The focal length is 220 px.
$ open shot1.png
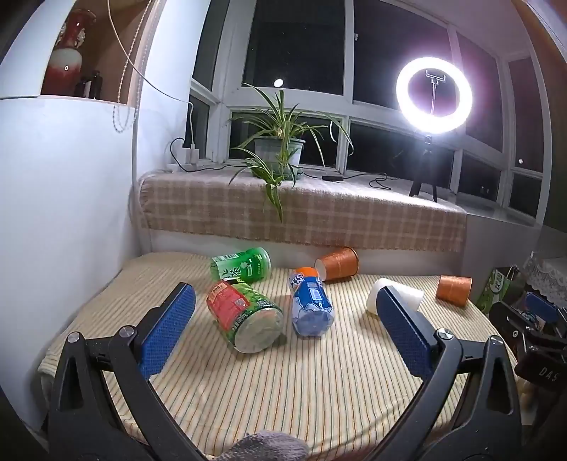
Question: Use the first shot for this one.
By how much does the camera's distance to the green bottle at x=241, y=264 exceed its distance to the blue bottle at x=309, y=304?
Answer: Relative to the camera, the green bottle at x=241, y=264 is deeper than the blue bottle at x=309, y=304 by 11.7 centimeters.

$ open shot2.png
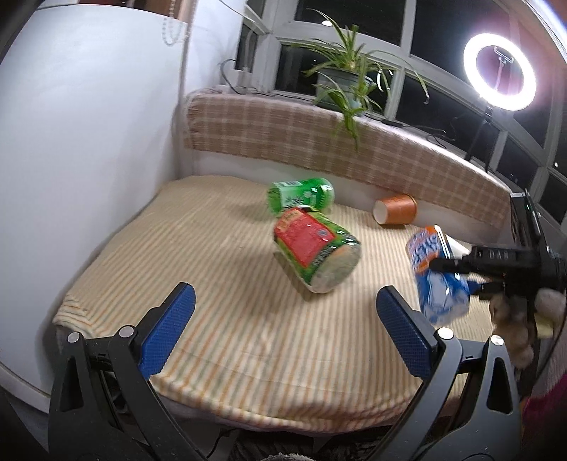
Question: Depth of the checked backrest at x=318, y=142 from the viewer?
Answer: In this image, the depth of the checked backrest at x=318, y=142 is roughly 43.1 centimeters.

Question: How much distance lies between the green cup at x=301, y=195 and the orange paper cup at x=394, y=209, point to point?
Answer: The 3D distance between the green cup at x=301, y=195 and the orange paper cup at x=394, y=209 comes to 20.2 centimeters.

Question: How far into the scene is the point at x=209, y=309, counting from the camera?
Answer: The point at x=209, y=309 has a depth from the camera of 22.6 centimeters.

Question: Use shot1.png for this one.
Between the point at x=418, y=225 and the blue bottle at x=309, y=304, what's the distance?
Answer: Between the point at x=418, y=225 and the blue bottle at x=309, y=304, the distance is 38.7 centimeters.

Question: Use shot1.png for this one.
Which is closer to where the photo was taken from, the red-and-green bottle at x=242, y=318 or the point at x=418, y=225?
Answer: For the red-and-green bottle at x=242, y=318 versus the point at x=418, y=225, closer to the camera is the red-and-green bottle at x=242, y=318.

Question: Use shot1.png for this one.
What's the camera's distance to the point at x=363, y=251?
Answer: The z-distance from the camera to the point at x=363, y=251 is 52.3 centimeters.

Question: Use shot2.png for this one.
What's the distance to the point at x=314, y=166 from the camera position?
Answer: Looking through the camera, the point at x=314, y=166 is about 46.2 centimeters away.

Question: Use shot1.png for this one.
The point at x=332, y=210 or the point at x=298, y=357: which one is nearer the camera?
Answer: Checking the point at x=332, y=210 against the point at x=298, y=357, the one with less depth is the point at x=298, y=357.

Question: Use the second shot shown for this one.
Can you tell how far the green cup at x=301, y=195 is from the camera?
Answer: In camera coordinates, the green cup at x=301, y=195 has a depth of 38.6 centimeters.

